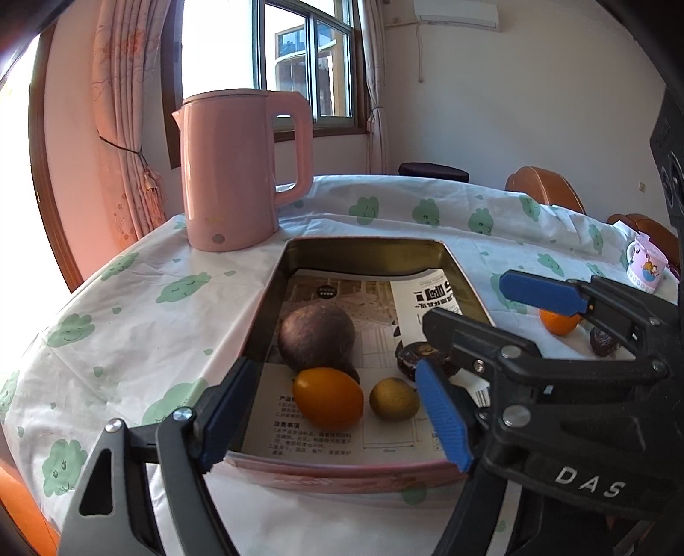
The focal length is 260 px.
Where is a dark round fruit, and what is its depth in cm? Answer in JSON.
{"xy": [316, 335], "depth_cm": 14.6}
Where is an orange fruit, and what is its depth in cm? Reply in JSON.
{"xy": [326, 394], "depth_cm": 12.6}
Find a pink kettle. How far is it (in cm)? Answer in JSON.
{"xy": [231, 199], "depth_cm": 30.2}
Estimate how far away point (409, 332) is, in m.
0.201
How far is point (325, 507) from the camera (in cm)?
9.9
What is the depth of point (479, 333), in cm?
8.4
